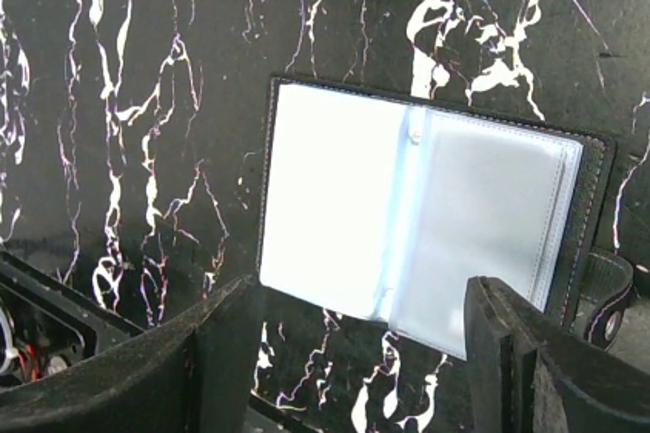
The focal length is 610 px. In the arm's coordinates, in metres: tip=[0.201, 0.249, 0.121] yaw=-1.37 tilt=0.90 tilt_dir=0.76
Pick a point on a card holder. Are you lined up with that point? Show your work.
Card holder: pixel (399, 198)
Going straight down, the gripper lands at: (513, 229)
Gap right in the image ~ -0.050 m
Gap up in the image ~ 0.010 m
Image right, in the arm's axes = (cos(yaw), sin(yaw)) = (cos(-1.37), sin(-1.37)) = (0.199, -0.980)
Image up, in the arm's axes = (-sin(yaw), cos(yaw)) = (0.980, 0.199)
Move = gap right * image right + gap up * image up = -0.050 * (0.199, -0.980) + 0.010 * (0.980, 0.199) = (0.000, 0.051) m
Goal = tip + move = (0.201, 0.249) + (0.000, 0.051) = (0.201, 0.300) m
Length of the move = sqrt(0.000**2 + 0.051**2) = 0.051 m
Lined up (within 0.02 m)? 0.051 >= 0.02, so no
